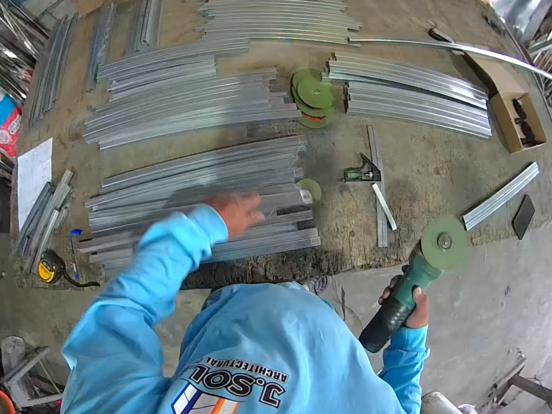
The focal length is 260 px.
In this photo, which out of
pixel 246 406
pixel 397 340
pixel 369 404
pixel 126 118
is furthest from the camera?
pixel 126 118

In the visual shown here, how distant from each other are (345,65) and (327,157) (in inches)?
10.82

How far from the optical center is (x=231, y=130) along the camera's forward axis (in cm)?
63.9

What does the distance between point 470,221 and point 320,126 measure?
489 mm

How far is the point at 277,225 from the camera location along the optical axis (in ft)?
1.939

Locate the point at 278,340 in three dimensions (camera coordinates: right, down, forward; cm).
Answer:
(0.6, 16.0, 29.0)

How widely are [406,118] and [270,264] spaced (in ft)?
1.740

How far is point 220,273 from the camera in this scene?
590 millimetres

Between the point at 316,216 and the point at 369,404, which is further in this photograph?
the point at 316,216

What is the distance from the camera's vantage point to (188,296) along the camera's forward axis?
123.8 cm

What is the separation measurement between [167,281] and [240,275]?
0.252m

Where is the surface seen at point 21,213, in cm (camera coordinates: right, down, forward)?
(-86.4, 0.6, 58.7)

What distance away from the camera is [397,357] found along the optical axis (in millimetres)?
397

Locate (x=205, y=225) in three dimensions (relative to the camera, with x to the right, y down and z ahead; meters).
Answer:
(-0.115, 0.030, 0.419)

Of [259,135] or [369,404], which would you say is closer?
[369,404]

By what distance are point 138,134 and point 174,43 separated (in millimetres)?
330

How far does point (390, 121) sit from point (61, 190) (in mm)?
950

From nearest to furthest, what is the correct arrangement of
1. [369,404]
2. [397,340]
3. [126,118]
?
[369,404] < [397,340] < [126,118]

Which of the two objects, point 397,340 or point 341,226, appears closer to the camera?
point 397,340

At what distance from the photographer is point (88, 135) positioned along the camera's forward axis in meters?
0.591

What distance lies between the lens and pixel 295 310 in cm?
36.7

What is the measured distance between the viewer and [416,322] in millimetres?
402

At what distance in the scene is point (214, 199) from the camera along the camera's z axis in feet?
1.557
